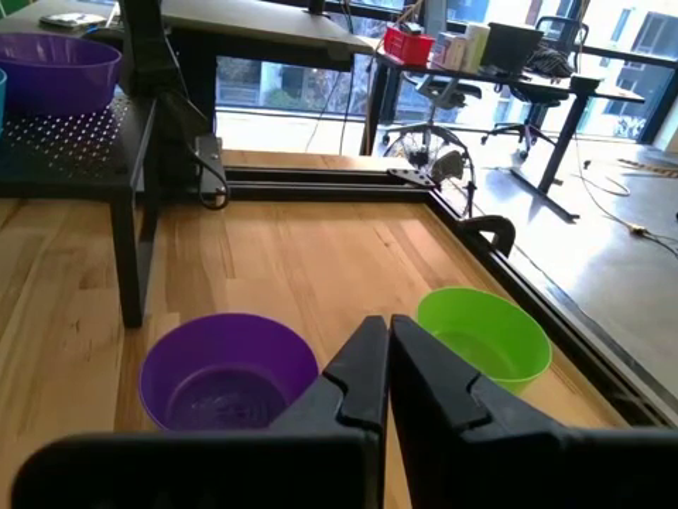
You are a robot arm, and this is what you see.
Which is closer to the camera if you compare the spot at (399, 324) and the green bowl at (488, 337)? spot at (399, 324)
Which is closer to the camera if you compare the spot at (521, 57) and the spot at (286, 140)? spot at (521, 57)
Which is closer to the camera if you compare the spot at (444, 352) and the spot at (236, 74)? spot at (444, 352)
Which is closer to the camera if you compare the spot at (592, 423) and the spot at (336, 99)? spot at (592, 423)
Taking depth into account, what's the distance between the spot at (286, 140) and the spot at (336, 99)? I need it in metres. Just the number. 0.63
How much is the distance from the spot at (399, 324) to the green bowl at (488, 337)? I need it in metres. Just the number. 0.37
